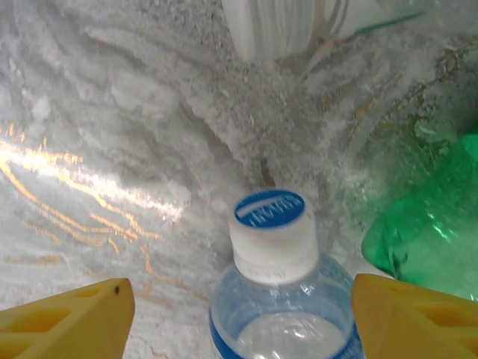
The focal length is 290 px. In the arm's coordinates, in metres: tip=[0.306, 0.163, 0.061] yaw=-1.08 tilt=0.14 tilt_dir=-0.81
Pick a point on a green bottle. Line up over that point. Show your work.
Green bottle: at (422, 242)
Going straight down, the gripper lands at: (227, 216)
Error right in the picture ≈ 0.076 m
Error up in the picture ≈ -0.002 m
Picture right, in the arm's axes = (cos(yaw), sin(yaw)) = (cos(-1.08), sin(-1.08)) = (0.471, -0.882)
Picture up, in the arm's axes = (-sin(yaw), cos(yaw)) = (0.882, 0.471)
Move = error right × picture right + error up × picture up = 0.076 × (0.471, -0.882) + (-0.002) × (0.882, 0.471) = (0.034, -0.068) m
New position = tip + move = (0.306, 0.163) + (0.034, -0.068) = (0.340, 0.095) m
Length of the move = √(0.034² + (-0.068)²) = 0.076 m
Lined up before the move (within 0.02 m)? 0.076 ≥ 0.02, so no
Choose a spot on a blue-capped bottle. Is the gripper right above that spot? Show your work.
Blue-capped bottle: at (281, 306)
Going straight down, the gripper lands at: (227, 216)
Error right in the picture ≈ 0.014 m
Error up in the picture ≈ -0.013 m
Picture right, in the arm's axes = (cos(yaw), sin(yaw)) = (cos(-1.08), sin(-1.08)) = (0.471, -0.882)
Picture up, in the arm's axes = (-sin(yaw), cos(yaw)) = (0.882, 0.471)
Move = error right × picture right + error up × picture up = 0.014 × (0.471, -0.882) + (-0.013) × (0.882, 0.471) = (-0.005, -0.018) m
New position = tip + move = (0.306, 0.163) + (-0.005, -0.018) = (0.301, 0.145) m
Length of the move = √((-0.005)² + (-0.018)²) = 0.019 m
Lined up (within 0.02 m)? 0.019 < 0.02, so yes
